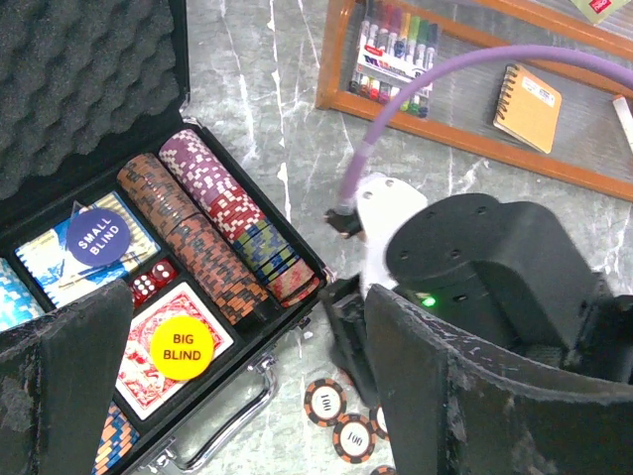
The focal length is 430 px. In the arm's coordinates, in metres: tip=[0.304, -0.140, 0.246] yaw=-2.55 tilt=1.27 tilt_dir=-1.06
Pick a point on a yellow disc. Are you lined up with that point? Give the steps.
Yellow disc: pixel (183, 339)
Where the gripper would land if lowered vertically: (188, 354)
Error right in the image ≈ -0.005 m
Error up in the image ≈ 0.011 m
Image right, in the arm's axes = (cos(yaw), sin(yaw)) = (cos(-2.55), sin(-2.55)) = (-0.830, -0.558)
Image up, in the arm's axes = (-sin(yaw), cos(yaw)) = (0.558, -0.830)
Move = error right · image right + error up · image up = -0.005 · (-0.830, -0.558) + 0.011 · (0.558, -0.830) = (0.010, -0.006) m
Goal = tip + move = (0.304, -0.140) + (0.010, -0.006) = (0.314, -0.146) m
Distance to move = √(0.010² + (-0.006)²) = 0.012 m
Lined up (within 0.02 m)? 0.012 < 0.02, so yes
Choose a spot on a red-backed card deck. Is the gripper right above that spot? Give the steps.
Red-backed card deck: pixel (147, 389)
Where the gripper would land if lowered vertically: (188, 354)
Error right in the image ≈ -0.028 m
Error up in the image ≈ -0.026 m
Image right, in the arm's axes = (cos(yaw), sin(yaw)) = (cos(-2.55), sin(-2.55)) = (-0.830, -0.558)
Image up, in the arm's axes = (-sin(yaw), cos(yaw)) = (0.558, -0.830)
Move = error right · image right + error up · image up = -0.028 · (-0.830, -0.558) + (-0.026) · (0.558, -0.830) = (0.009, 0.037) m
Goal = tip + move = (0.304, -0.140) + (0.009, 0.037) = (0.313, -0.103) m
Distance to move = √(0.009² + 0.037²) = 0.038 m
Lined up (within 0.02 m)? 0.038 ≥ 0.02, so no
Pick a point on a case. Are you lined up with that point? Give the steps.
Case: pixel (13, 94)
Where the gripper would land if lowered vertically: (188, 354)
Error right in the image ≈ -0.132 m
Error up in the image ≈ 0.148 m
Image right, in the arm's axes = (cos(yaw), sin(yaw)) = (cos(-2.55), sin(-2.55)) = (-0.830, -0.558)
Image up, in the arm's axes = (-sin(yaw), cos(yaw)) = (0.558, -0.830)
Move = error right · image right + error up · image up = -0.132 · (-0.830, -0.558) + 0.148 · (0.558, -0.830) = (0.192, -0.049) m
Goal = tip + move = (0.304, -0.140) + (0.192, -0.049) = (0.496, -0.189) m
Distance to move = √(0.192² + (-0.049)²) = 0.198 m
Lined up (within 0.02 m)? 0.198 ≥ 0.02, so no
